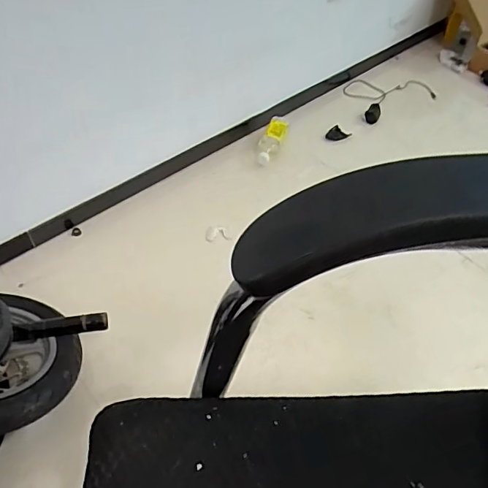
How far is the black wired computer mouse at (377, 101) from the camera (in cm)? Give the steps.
Endpoints: (364, 120), (434, 91)
Physical size ≈ 23.9 cm
Size in pixels = √((434 - 364)² + (120 - 91)²) = 76 px
Focal length ≈ 460 px
Depth = focal length × physical size / size in pixels = 460 × 23.9 / 76 = 144.7 cm
